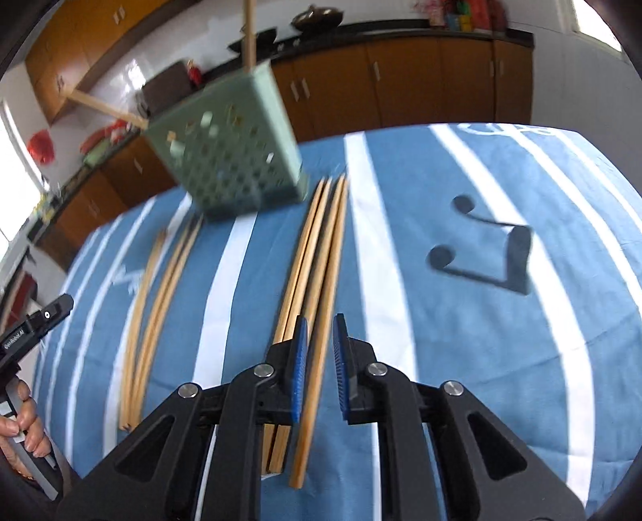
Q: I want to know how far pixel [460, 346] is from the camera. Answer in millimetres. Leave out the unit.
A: 126
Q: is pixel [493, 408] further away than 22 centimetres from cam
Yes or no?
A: no
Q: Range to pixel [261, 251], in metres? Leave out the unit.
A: 0.221
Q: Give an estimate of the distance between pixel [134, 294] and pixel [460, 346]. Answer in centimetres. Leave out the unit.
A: 33.4
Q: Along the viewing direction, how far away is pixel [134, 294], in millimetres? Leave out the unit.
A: 240
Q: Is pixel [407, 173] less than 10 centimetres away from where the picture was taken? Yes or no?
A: no
